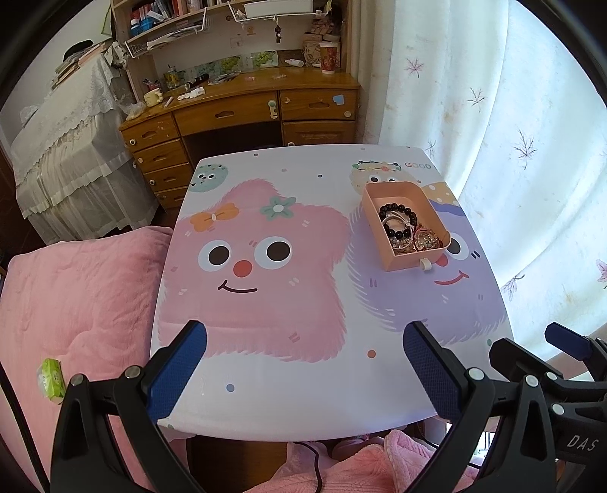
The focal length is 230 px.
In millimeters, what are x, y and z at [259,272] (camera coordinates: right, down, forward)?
(-74, 27, 397)

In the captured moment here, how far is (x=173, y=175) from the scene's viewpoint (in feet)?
3.634

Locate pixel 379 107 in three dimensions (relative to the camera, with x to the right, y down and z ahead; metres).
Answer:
(0.265, -0.510, 0.646)

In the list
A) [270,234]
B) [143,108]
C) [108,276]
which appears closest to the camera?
[270,234]

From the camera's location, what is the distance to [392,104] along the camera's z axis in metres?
0.560

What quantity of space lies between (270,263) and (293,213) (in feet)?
0.399

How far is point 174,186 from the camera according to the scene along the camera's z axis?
3.850 feet

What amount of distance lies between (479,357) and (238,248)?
485mm

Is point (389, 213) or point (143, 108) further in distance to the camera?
point (143, 108)

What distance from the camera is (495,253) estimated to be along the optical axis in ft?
1.192

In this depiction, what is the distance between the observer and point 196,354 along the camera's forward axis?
0.312 ft

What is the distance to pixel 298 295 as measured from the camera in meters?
0.372

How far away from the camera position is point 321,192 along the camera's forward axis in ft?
1.624

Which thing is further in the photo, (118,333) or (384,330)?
(118,333)

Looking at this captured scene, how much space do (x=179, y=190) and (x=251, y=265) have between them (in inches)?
43.59

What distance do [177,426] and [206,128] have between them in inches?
43.87

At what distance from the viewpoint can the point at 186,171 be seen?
110.3cm

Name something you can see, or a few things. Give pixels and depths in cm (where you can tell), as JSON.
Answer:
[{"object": "wooden desk", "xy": [242, 110], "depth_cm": 85.6}, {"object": "cartoon-print table", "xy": [284, 379], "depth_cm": 30.4}, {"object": "lace-covered bed", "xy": [68, 159]}, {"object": "pink quilt", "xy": [76, 303]}, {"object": "black bead bracelet", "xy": [397, 209]}, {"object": "pastel bead bracelet", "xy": [376, 165]}]
